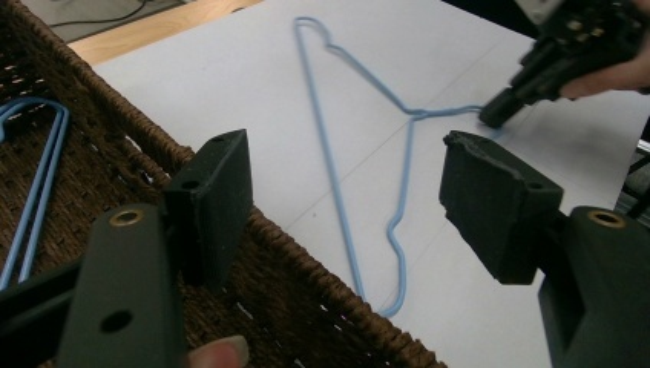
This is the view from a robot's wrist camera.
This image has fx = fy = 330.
Query: Please determine whether the basket at <307, 259> is closer to the camera than the spot at pixel <105, 330>.
Result: no
Query: the camera and the spot at pixel <402, 295> less than 50 centimetres apart?
Result: yes
Query: Say how far the spot at pixel <287, 273> is from the spot at pixel <469, 190>. In cm, please. Say it as you would aloud.
Result: eight centimetres
Query: The spot at pixel <469, 190> or the spot at pixel <302, 28>, which one's closer?
Result: the spot at pixel <469, 190>
Query: The spot at pixel <287, 273> is less than 8 centimetres from camera, true?
Result: no
Query: Tell me how far into the scene the spot at pixel <367, 348> sits, measured from the camera. In cm, please. Say it as you would aloud.
Result: twelve centimetres
Query: Measure the straight-line distance from the basket at <307, 259> to the spot at pixel <34, 331>. In cm, please. Say it as you would aloud.
Result: eight centimetres
Query: In this picture, how far from the camera is the spot at pixel <34, 331> in cm? Say it as you would aloud.
Result: six centimetres
